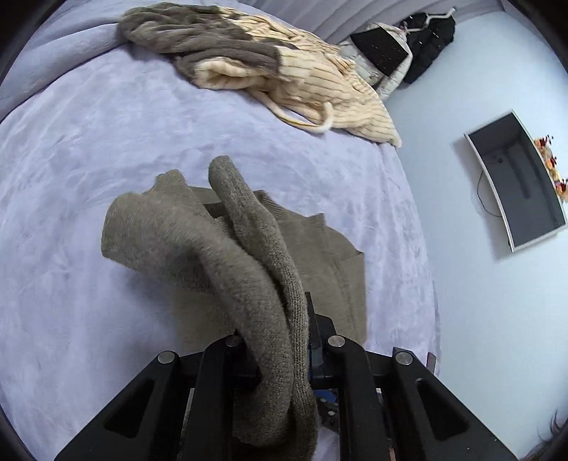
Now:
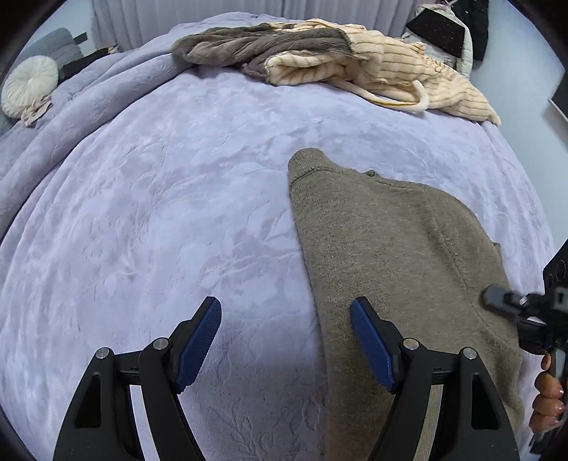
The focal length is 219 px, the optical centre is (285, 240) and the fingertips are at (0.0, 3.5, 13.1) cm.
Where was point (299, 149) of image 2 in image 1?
[216, 157]
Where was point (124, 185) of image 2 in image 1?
[53, 181]
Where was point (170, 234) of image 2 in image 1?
[97, 235]
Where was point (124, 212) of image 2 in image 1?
[53, 211]
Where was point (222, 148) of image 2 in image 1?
[142, 153]
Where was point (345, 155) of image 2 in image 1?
[244, 174]
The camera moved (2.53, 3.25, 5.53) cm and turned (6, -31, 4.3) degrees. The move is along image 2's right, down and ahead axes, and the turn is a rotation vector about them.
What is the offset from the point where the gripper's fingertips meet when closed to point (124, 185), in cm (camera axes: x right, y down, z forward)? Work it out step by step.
Same point in image 1: (53, 181)
Lens distortion: too large to triangulate
Depth by eye: about 19.2 cm
Right of the camera: about -18.1 cm
Down from the camera: about -6.2 cm
Offset = (right, down, depth) - fingertips = (-18.1, -6.2, 19.2) - (0.0, 3.5, 13.1) = (-18.1, -9.7, 6.1) cm
Between the fingers? no
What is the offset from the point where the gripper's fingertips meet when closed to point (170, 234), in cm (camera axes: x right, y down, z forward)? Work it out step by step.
Same point in image 1: (97, 235)
Lens distortion: too large to triangulate
Depth by eye: about 18.1 cm
Right of the camera: about -10.6 cm
Down from the camera: about -0.5 cm
Offset = (right, down, depth) - fingertips = (-10.6, -0.5, 18.1) - (0.0, 3.5, 13.1) = (-10.6, -4.0, 5.0) cm
Between the fingers? no
